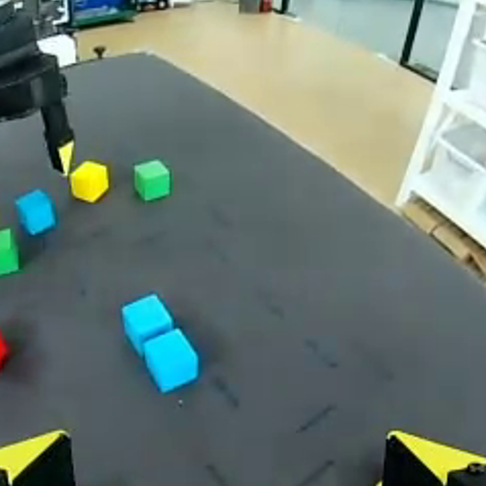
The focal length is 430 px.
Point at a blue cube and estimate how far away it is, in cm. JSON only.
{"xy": [170, 354], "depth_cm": 30.1}
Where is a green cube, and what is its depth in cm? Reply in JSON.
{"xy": [152, 174], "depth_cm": 44.3}
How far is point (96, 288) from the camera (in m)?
0.37
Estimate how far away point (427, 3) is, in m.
2.52
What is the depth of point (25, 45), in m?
0.26
